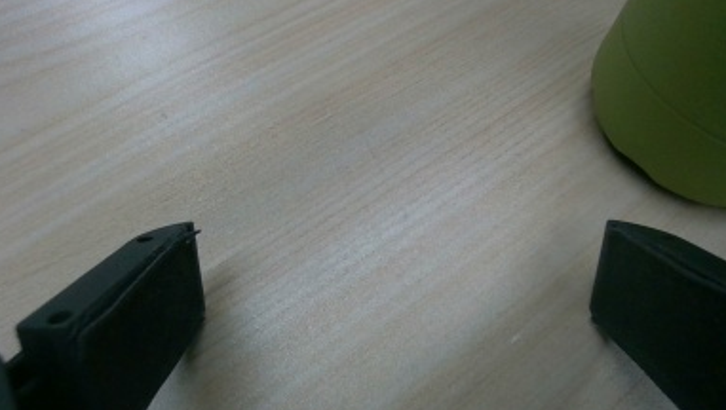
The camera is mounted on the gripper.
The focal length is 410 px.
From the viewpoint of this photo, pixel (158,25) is 143 mm away.
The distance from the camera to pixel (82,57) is 136 mm.
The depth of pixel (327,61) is 136 mm.
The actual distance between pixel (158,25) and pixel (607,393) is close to 171 mm.
